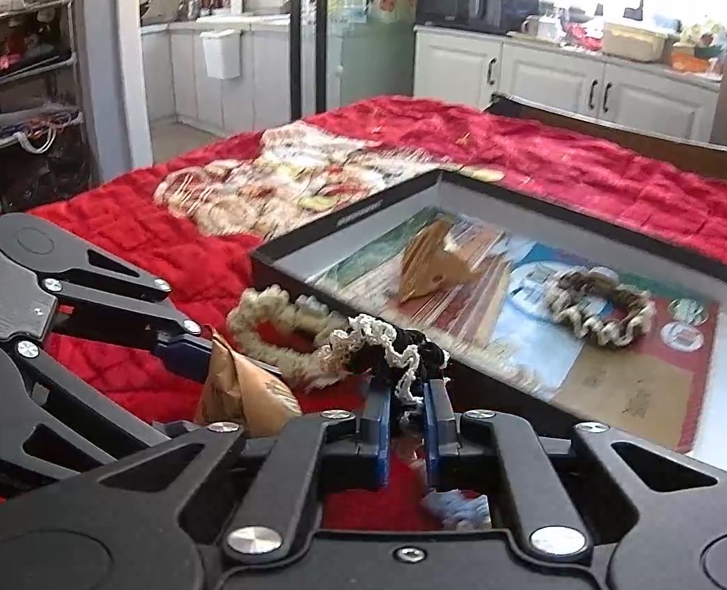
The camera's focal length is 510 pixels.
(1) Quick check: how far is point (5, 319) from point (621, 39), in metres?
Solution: 1.985
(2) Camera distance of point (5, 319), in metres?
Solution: 0.145
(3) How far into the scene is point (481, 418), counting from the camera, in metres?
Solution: 0.099
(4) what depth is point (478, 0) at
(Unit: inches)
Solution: 71.9
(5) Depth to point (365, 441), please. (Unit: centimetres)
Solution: 9.7
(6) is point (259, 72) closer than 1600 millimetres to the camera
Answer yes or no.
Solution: No.
